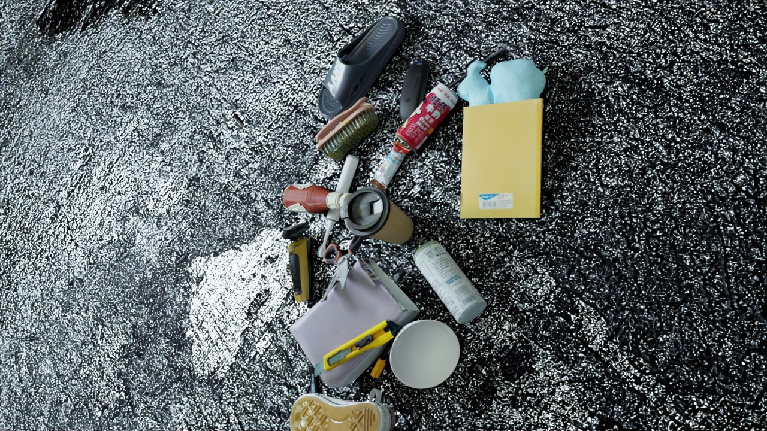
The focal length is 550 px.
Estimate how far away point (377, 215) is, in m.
0.953
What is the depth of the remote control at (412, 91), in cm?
112.4
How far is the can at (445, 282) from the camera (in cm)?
94.2
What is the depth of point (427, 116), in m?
1.040
